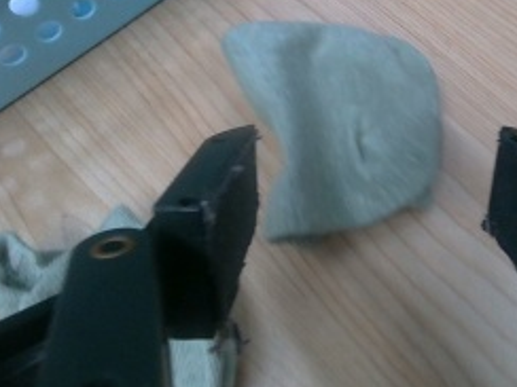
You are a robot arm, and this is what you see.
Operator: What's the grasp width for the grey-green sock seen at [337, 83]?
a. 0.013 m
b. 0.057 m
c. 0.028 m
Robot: b
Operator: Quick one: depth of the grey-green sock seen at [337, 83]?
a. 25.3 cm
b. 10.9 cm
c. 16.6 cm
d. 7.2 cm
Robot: c
